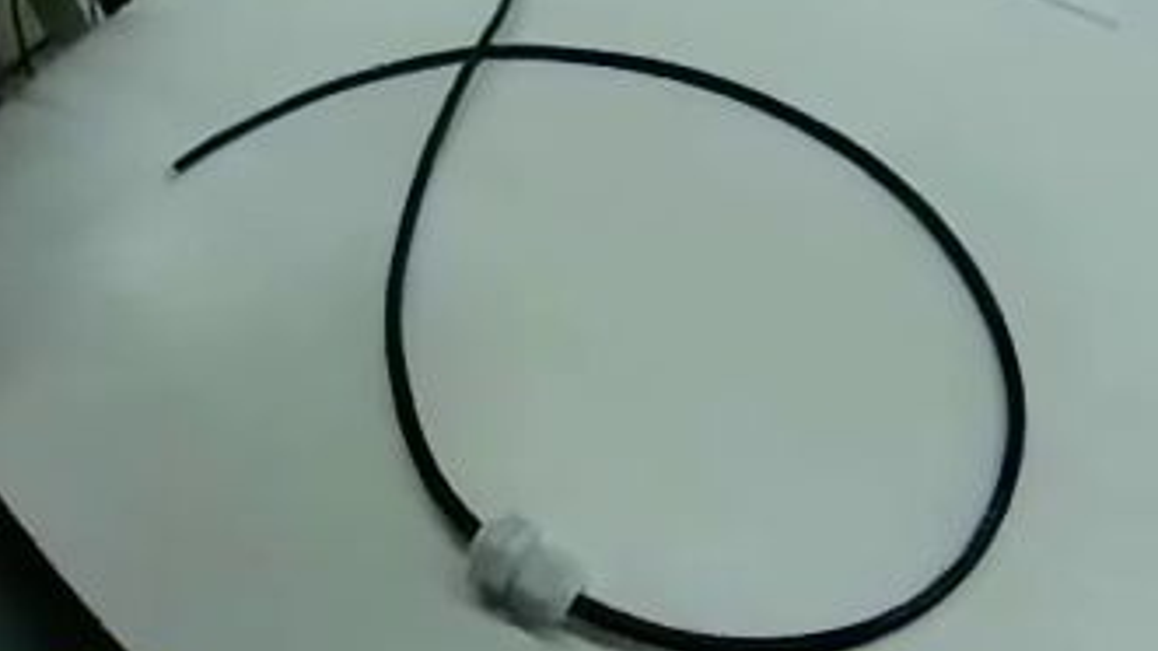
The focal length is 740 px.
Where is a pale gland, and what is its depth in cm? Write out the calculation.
Location: (523, 568)
Edge pixels: (476, 534), (569, 614)
Apparent size = sqrt((569 - 476)^2 + (614 - 534)^2) = 123 px
Real size ≈ 3.4 cm
Distance = focal length * real size / apparent size = 740 * 3.4 / 123 = 20.5 cm
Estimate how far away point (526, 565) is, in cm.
19.2
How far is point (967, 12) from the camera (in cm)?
34.3
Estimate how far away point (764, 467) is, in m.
0.213
